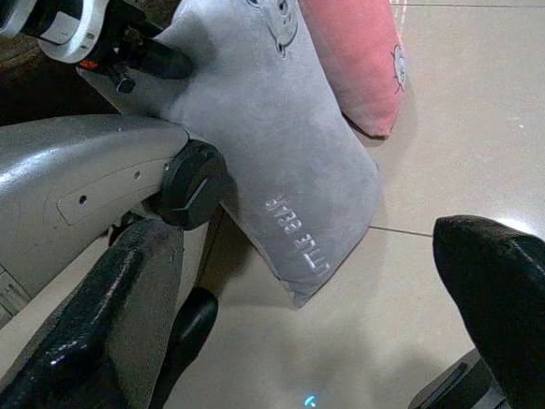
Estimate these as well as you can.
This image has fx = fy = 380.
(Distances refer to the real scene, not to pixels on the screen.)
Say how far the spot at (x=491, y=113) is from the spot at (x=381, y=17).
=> 28 centimetres
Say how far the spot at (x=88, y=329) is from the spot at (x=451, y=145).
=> 66 centimetres
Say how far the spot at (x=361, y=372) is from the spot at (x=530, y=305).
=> 51 centimetres
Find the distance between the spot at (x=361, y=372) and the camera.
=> 52 centimetres
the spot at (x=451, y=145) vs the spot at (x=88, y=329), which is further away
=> the spot at (x=451, y=145)
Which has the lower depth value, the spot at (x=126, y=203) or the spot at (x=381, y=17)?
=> the spot at (x=126, y=203)
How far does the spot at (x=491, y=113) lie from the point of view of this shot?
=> 64 centimetres
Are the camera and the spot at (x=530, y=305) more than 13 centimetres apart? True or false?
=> false
